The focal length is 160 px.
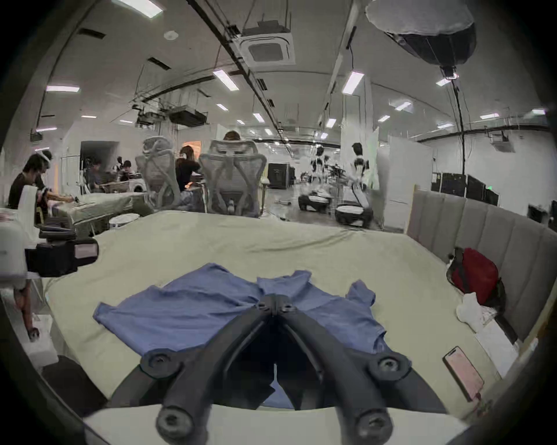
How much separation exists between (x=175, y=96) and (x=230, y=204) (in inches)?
302.80

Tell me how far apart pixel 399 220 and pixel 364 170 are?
118.2 centimetres

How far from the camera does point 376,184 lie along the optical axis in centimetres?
302.8

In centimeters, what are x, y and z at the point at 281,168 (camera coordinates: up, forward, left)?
(249.5, 731.7, -13.5)

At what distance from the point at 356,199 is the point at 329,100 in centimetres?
500.4

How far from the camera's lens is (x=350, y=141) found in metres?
5.007

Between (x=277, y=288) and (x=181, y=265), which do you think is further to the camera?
(x=181, y=265)

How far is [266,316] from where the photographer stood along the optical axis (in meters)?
0.083

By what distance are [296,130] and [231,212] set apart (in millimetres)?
7635

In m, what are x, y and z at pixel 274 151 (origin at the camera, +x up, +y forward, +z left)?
(3.453, 7.575, 0.224)

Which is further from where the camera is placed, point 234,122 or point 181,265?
point 234,122

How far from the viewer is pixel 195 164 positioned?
1.692 meters

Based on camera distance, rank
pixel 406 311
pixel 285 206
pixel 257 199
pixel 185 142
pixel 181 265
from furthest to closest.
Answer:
pixel 185 142, pixel 285 206, pixel 257 199, pixel 181 265, pixel 406 311

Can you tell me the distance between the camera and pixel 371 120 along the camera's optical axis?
4.539m

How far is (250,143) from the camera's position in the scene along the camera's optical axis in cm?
107.1

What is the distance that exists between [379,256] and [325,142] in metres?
7.584

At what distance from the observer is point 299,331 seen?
68 millimetres

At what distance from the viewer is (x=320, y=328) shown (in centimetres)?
6.8

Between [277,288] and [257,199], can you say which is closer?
[277,288]

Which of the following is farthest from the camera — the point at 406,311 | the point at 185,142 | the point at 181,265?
the point at 185,142

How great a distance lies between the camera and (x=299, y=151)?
742.5cm

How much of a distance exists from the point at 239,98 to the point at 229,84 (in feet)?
9.322

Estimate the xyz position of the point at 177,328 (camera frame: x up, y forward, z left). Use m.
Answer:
(-0.221, 0.256, 0.210)
